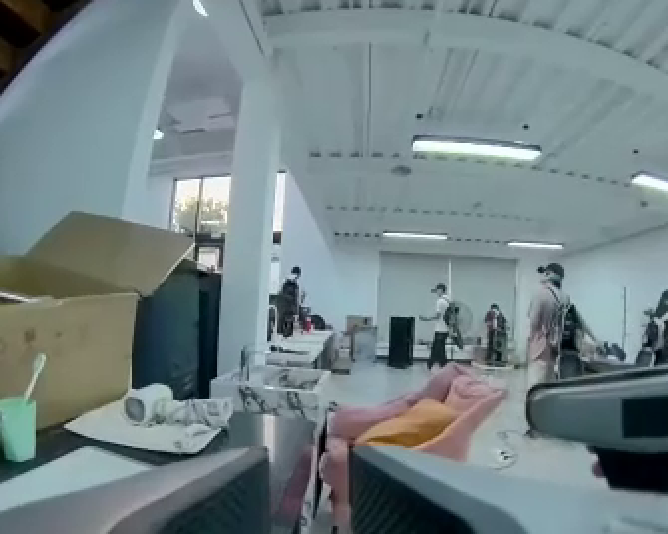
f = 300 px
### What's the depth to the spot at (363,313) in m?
5.1

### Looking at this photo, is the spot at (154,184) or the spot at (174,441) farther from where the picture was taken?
spot at (154,184)

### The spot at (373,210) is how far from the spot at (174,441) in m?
4.7

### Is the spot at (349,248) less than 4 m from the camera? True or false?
false

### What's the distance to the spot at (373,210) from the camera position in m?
4.8

